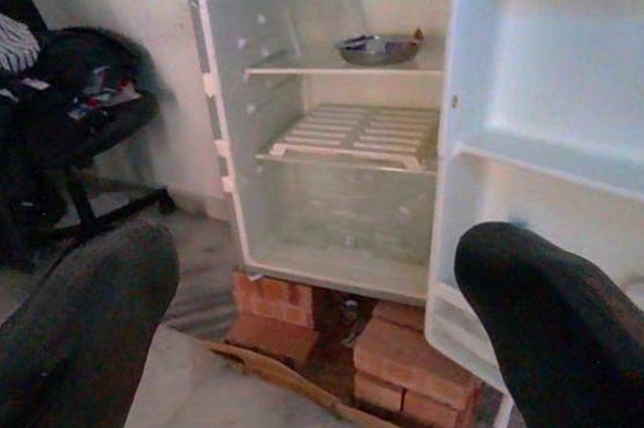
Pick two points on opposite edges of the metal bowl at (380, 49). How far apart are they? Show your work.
Physical size ≈ 13.6 cm
Opposite edges: (340, 54), (421, 45)
Apparent size = √((421 − 340)² + (54 − 45)²) = 81 px
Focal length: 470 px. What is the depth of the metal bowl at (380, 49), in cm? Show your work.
Distance from the camera = focal length × physical size / apparent size = 470 × 13.6 / 81 = 78.9 cm
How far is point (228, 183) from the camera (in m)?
0.911
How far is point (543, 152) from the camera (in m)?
0.513
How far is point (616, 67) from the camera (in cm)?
45.0
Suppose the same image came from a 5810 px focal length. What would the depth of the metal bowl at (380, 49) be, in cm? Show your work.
Distance from the camera = focal length × physical size / apparent size = 5810 × 13.6 / 81 = 975.5 cm
